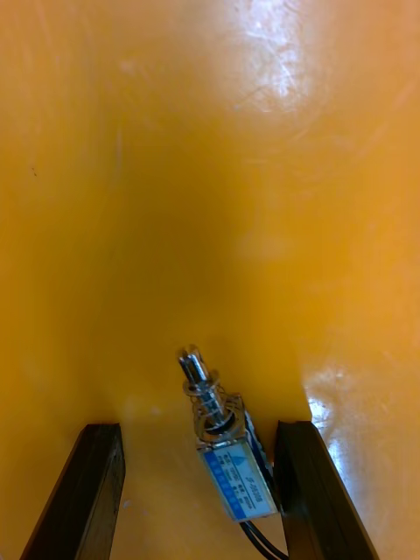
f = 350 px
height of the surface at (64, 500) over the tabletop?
About 0.024 meters.
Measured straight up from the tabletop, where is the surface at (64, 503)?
About 0.025 meters.
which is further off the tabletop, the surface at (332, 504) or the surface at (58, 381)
The surface at (332, 504).
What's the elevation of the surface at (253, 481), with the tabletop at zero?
About 0.015 meters.
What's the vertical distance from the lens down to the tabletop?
About 0.077 meters.
